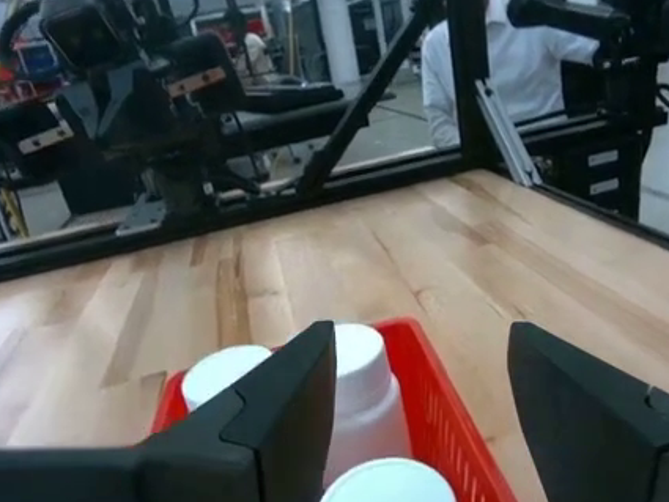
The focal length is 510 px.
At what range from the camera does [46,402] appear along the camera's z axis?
1.135 ft

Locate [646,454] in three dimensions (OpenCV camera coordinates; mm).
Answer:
(37, 24, 57)

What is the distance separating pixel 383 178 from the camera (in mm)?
585

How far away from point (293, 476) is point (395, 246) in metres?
0.389

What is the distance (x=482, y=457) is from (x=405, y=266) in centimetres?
26.4

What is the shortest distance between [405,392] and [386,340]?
1.00 inches

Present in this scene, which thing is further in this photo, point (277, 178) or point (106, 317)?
point (277, 178)

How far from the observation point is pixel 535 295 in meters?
0.339

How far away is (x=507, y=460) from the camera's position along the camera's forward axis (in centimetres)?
22.1

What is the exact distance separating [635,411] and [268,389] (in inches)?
1.97

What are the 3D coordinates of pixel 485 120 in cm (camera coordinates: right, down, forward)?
(17.2, -14.8, 56.6)

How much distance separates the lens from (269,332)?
1.211ft

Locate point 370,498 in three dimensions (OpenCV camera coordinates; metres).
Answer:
(0.009, 0.063, 0.128)

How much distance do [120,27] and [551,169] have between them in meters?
0.493

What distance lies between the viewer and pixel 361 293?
396 millimetres

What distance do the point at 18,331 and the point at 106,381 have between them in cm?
15.2

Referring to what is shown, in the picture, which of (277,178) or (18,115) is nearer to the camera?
(18,115)

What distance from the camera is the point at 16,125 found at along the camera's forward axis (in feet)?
1.275

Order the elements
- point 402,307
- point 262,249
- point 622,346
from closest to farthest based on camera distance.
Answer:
point 622,346
point 402,307
point 262,249

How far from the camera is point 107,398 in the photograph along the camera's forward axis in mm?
335

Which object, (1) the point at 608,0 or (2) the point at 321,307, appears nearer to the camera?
(2) the point at 321,307

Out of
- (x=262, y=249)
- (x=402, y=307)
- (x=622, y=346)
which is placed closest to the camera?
(x=622, y=346)

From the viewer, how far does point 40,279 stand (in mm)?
553
